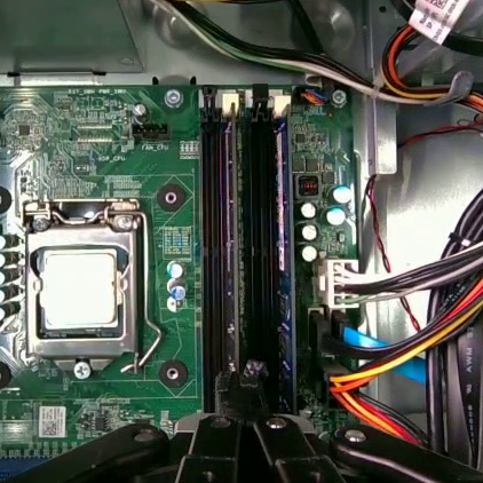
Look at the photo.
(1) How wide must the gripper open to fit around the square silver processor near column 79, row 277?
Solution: about 32 mm
